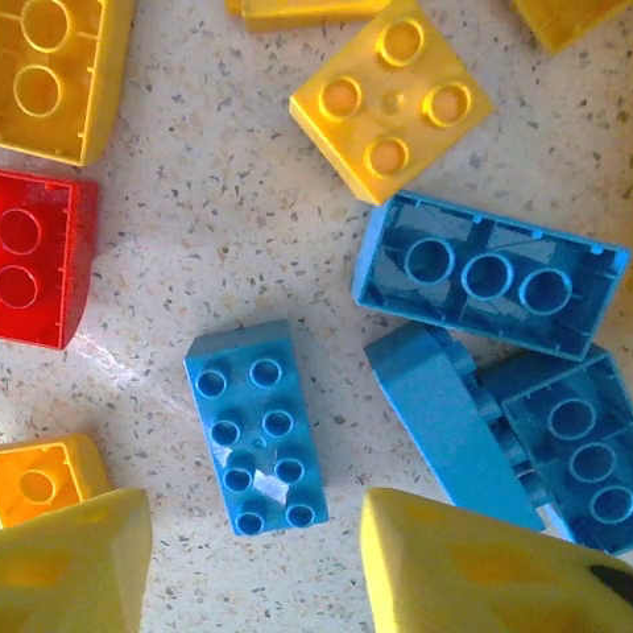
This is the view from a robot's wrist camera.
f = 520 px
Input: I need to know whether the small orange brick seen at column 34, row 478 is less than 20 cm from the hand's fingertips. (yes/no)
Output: Yes.
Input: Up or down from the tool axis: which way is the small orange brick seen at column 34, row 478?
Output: Down.
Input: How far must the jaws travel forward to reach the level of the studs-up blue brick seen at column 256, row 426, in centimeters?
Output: 5.8 cm.
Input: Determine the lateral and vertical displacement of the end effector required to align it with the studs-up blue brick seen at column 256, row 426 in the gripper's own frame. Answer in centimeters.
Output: Right: 0.1 cm, down: 2.6 cm.
